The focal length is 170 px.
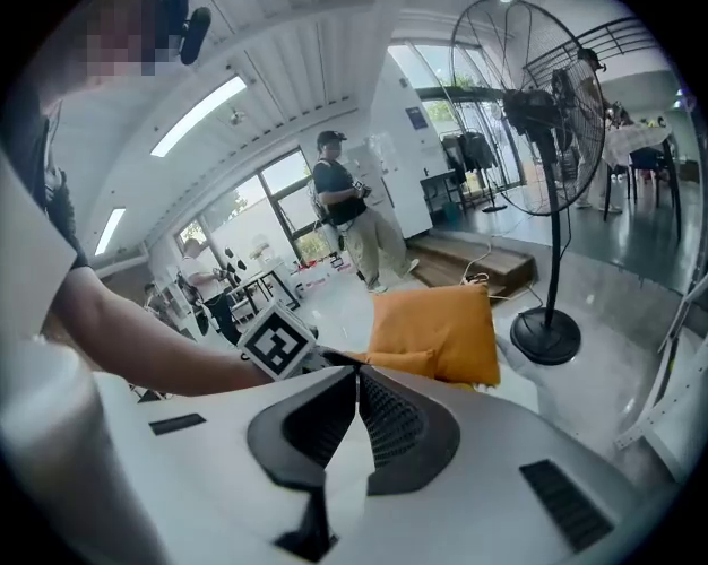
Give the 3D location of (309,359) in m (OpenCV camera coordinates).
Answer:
(-0.054, 0.093, 0.191)

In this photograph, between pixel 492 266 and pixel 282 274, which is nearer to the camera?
pixel 492 266

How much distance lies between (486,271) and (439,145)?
9.630 ft

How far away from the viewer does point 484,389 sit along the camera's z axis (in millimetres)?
463

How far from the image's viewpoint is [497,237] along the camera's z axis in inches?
49.91

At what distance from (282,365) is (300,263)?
3468 millimetres

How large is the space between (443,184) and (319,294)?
119.68 inches

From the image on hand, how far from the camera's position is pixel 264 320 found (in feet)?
0.575

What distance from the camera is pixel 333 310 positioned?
7.284 feet

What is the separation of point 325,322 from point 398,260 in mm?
1169

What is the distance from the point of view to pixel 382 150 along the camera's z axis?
2344 mm

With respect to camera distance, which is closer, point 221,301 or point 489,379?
point 489,379

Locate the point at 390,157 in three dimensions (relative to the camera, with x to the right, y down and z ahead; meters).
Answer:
(0.599, -2.042, 2.393)

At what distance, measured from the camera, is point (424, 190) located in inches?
102.86

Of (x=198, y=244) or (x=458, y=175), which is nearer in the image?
(x=458, y=175)

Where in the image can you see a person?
(351, 215)

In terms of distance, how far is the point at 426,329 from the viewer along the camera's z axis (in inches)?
24.65

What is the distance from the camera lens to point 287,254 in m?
3.382
